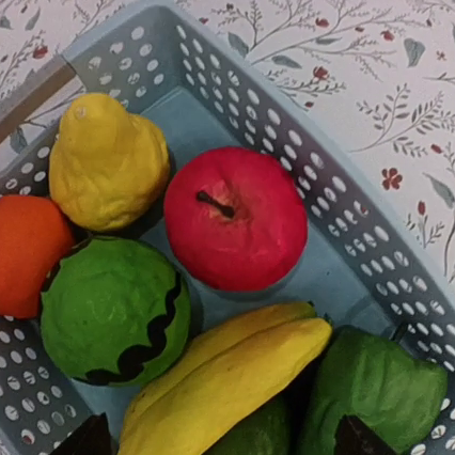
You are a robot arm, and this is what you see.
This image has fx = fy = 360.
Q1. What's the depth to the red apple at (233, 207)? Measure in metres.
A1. 0.166

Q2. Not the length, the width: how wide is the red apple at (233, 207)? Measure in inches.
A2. 2.7

